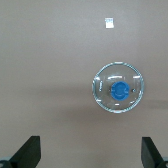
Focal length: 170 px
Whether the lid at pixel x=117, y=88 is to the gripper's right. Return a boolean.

true

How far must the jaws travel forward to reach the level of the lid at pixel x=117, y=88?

0.372 m

